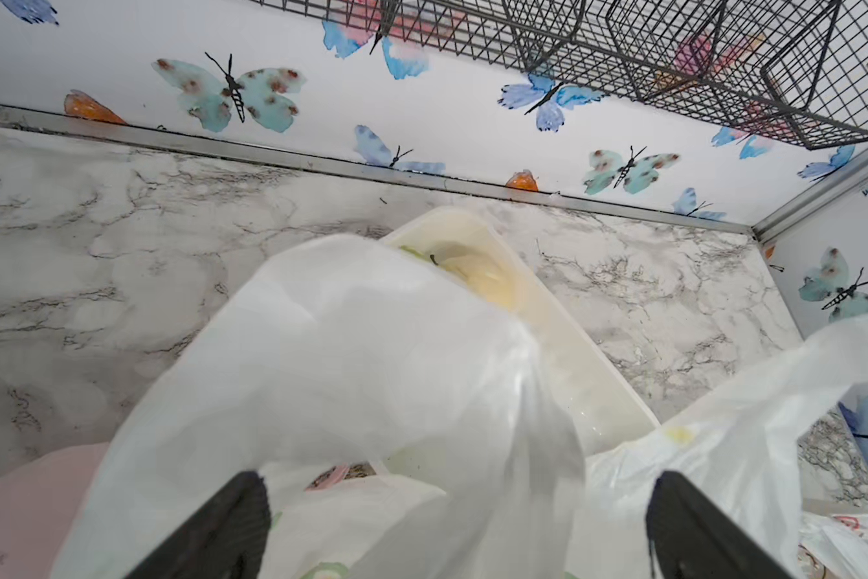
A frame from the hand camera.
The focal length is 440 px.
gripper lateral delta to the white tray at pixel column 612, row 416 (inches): 7.0 to the right
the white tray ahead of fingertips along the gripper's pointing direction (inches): 11.3
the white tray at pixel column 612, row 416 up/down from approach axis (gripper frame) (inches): 11.4 down
